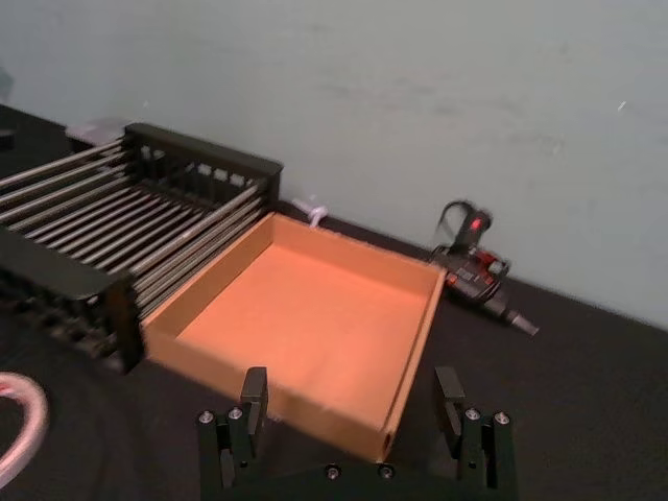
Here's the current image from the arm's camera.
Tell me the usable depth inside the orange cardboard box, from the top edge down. 3.7 cm
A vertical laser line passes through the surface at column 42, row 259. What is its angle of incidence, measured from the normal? 1 degree
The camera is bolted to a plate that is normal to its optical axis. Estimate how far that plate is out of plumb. 34 degrees
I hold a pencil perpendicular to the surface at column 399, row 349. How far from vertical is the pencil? 1 degree
